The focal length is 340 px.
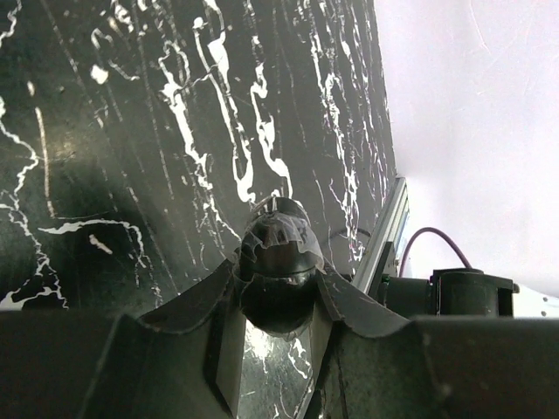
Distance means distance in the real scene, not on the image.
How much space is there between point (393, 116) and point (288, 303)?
614 mm

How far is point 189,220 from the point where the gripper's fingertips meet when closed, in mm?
50

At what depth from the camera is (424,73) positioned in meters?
0.588

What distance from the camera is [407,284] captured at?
0.439 meters

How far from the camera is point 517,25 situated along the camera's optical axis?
1.668ft

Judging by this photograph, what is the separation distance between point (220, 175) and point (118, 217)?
0.222 feet

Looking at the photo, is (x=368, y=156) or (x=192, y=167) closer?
(x=192, y=167)

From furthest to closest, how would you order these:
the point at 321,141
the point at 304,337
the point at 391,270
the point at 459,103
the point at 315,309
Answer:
the point at 459,103, the point at 391,270, the point at 321,141, the point at 304,337, the point at 315,309

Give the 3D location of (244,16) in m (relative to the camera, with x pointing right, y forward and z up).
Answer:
(-0.023, 0.215, 0.125)

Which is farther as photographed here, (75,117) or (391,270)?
(391,270)

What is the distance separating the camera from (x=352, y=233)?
0.392 m

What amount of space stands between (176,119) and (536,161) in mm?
656

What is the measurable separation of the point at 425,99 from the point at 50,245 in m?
0.635

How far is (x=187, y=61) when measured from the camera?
17.0 centimetres

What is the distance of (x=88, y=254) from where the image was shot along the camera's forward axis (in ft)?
0.407

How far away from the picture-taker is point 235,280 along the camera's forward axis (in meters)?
0.105

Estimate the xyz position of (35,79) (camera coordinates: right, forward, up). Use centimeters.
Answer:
(-8.0, 11.0, 4.3)

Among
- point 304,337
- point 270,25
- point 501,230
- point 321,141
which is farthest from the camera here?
point 501,230

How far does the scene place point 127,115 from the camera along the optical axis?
139 millimetres

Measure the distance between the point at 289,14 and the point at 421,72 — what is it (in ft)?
1.339

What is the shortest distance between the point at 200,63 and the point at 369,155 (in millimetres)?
329

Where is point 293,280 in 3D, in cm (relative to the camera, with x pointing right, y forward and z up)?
(0.4, 10.8, -2.2)

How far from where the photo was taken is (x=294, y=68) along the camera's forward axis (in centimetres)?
27.3

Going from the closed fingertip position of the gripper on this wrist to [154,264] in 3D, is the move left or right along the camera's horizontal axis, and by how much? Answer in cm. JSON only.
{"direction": "left", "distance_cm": 5.4}

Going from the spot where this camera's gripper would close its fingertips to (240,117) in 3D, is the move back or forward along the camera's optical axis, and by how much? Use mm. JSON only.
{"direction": "forward", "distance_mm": 59}

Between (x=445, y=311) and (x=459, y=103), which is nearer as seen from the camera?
(x=445, y=311)

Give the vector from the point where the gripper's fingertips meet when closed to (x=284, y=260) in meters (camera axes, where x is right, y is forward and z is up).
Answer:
(0.003, -0.040, 0.004)
